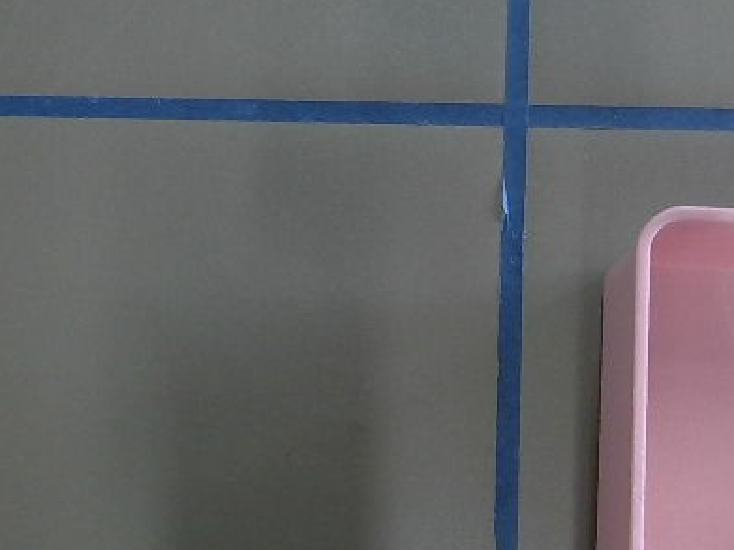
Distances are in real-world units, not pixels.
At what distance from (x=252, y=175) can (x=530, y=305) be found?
136 mm

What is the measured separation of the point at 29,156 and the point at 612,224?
0.867ft

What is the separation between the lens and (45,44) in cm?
39.9

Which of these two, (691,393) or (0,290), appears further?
(0,290)

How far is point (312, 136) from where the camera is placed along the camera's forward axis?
0.387 metres

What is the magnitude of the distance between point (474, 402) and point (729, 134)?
0.161m

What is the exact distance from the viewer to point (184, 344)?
387mm

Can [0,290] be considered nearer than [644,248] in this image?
No

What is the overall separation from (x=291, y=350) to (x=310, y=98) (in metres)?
0.113

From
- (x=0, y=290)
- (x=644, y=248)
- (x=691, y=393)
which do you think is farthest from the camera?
(x=0, y=290)

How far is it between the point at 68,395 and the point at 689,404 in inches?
10.58

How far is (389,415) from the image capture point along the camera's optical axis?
37.8 cm

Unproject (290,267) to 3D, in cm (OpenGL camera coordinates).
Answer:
(-3.4, 0.3, -38.5)

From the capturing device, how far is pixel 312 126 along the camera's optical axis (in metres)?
0.387

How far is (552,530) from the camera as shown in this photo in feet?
1.217

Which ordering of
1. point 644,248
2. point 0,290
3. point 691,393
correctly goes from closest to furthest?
1. point 644,248
2. point 691,393
3. point 0,290

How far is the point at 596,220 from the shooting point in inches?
14.80

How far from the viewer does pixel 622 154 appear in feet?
1.235

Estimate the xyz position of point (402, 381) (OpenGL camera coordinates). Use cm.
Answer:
(1.5, -4.6, -37.9)

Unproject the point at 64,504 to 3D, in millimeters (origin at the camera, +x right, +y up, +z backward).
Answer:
(-132, -100, -386)

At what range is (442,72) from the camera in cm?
38.4

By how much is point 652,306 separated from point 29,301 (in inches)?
10.80
